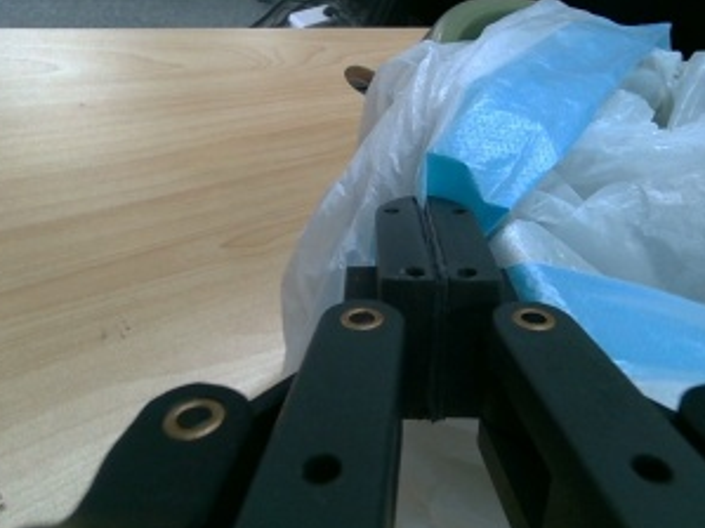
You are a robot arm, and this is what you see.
<question>How far does the spot at pixel (27,274) sit from the spot at pixel (104,300)?
A) 3.7 centimetres B) 12.7 centimetres C) 5.6 centimetres D) 8.4 centimetres</question>
<answer>A</answer>
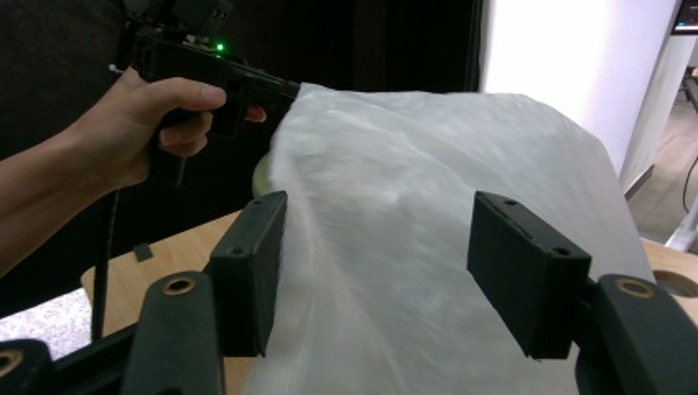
<question>How far does the spot at pixel (369,58) sit from the spot at pixel (260,218)?
A) 238.4 centimetres B) 109.4 centimetres C) 161.5 centimetres</question>
<answer>C</answer>
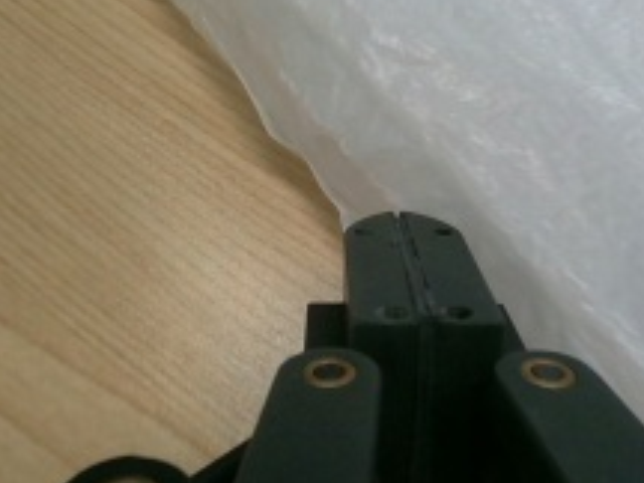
<question>How far does the spot at pixel (541,380) sit from the spot at pixel (299,231)?
A) 6.4 centimetres B) 4.5 centimetres</question>
<answer>A</answer>
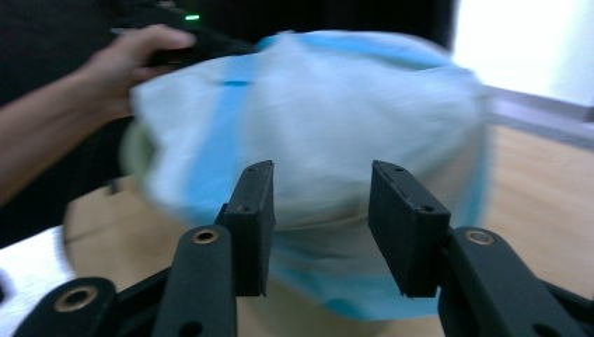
<question>How far does the spot at pixel (91,40) sit from the spot at pixel (48,45)?
A) 11.5 centimetres B) 22.1 centimetres</question>
<answer>A</answer>
